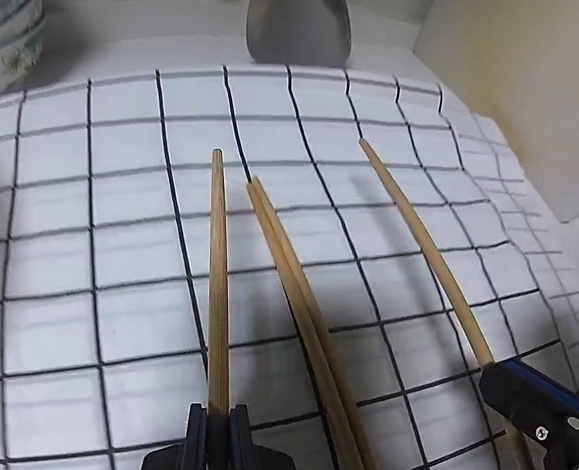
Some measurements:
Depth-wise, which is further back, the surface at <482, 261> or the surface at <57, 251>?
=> The surface at <482, 261>.
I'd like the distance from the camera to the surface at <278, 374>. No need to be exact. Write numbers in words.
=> Eighteen centimetres.
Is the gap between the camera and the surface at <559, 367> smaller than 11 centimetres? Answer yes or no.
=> No.
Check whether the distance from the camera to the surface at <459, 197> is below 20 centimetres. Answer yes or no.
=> No.
